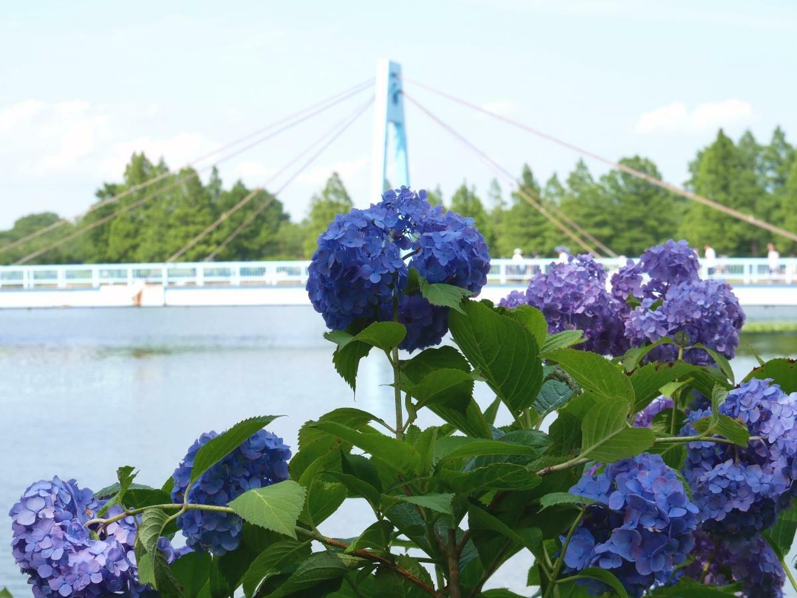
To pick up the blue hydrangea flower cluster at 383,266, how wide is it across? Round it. around 0.2m
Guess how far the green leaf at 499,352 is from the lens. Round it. around 1.5m
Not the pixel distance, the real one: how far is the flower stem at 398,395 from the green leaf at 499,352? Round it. around 0.1m
